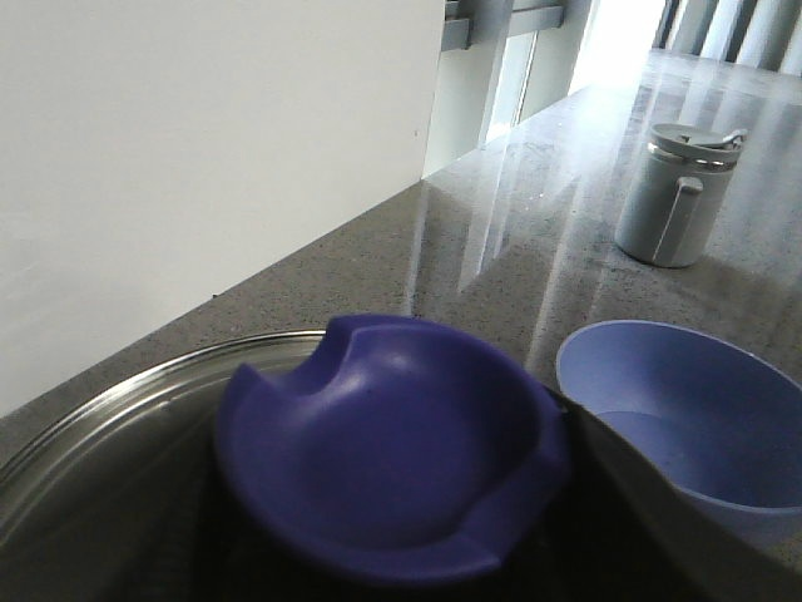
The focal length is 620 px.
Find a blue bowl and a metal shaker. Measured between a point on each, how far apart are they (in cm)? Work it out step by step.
Blue bowl: pixel (405, 457), depth ~ 10.6 cm
Metal shaker: pixel (689, 162), depth ~ 57.1 cm
Gap across the image ~ 29.6 cm
Depth gap = 57.1 - 10.6 = 46.5 cm
Distance = sqrt(gap across the image**2 + depth gap**2) = sqrt(29.6**2 + 46.5**2) = 55.1 cm
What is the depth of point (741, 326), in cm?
54.2
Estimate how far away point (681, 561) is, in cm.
6.9
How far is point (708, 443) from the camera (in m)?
0.386
